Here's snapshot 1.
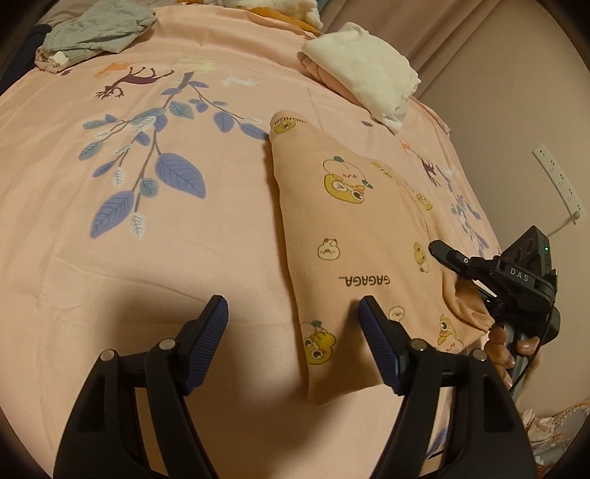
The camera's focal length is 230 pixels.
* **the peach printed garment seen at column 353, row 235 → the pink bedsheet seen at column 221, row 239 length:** 8.2 centimetres
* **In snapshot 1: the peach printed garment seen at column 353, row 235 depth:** 13.8 centimetres
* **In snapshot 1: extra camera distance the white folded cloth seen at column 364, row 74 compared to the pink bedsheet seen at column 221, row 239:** 23.7 centimetres
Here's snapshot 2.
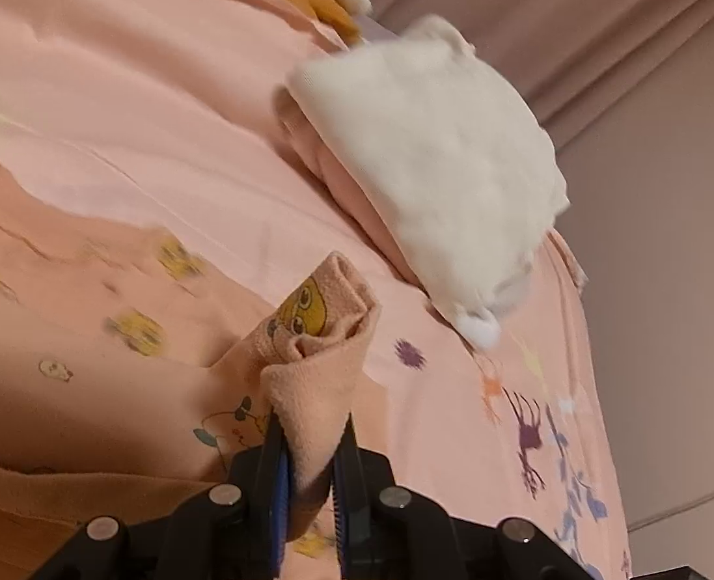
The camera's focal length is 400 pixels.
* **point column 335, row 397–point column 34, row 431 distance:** 9.5 centimetres
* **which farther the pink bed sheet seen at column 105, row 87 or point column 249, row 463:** The pink bed sheet seen at column 105, row 87
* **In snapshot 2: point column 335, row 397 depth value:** 9.8 centimetres
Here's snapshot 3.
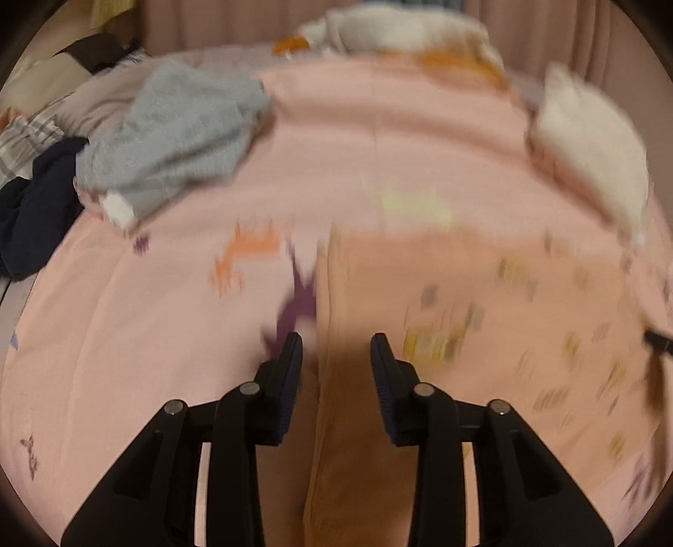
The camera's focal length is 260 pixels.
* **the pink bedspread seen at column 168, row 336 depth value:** 14.8 centimetres
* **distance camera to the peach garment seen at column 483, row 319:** 14.7 centimetres
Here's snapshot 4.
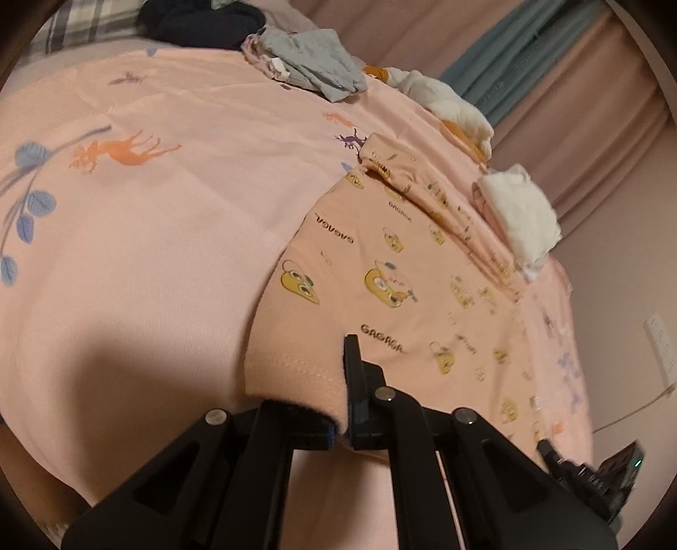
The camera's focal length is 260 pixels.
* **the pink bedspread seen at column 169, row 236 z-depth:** 10.8 centimetres
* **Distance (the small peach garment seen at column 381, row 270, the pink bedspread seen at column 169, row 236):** 13.8 centimetres
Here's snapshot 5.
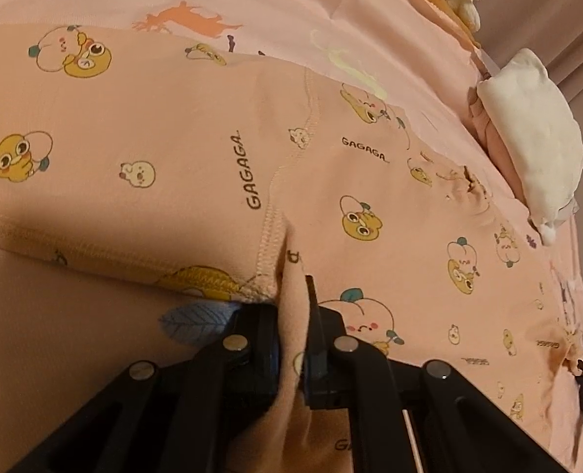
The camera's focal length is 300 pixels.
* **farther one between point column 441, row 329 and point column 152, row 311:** Point column 441, row 329
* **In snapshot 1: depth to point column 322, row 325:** 11.5 centimetres
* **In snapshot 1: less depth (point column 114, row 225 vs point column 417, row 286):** Point column 114, row 225
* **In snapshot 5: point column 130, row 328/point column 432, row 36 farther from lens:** Point column 432, row 36
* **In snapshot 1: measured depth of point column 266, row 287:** 12.8 centimetres
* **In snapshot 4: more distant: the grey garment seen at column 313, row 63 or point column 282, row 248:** The grey garment seen at column 313, row 63
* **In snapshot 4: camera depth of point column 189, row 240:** 11.4 centimetres
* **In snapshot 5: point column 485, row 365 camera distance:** 13.9 centimetres
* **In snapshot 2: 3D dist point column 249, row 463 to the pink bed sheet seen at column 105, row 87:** 26.3 centimetres
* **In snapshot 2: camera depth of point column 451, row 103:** 29.2 centimetres
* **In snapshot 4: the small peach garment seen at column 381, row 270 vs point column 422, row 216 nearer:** The small peach garment seen at column 381, row 270
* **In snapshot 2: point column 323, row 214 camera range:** 29.7 centimetres
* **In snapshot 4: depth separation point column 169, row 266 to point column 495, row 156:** 99.6 centimetres
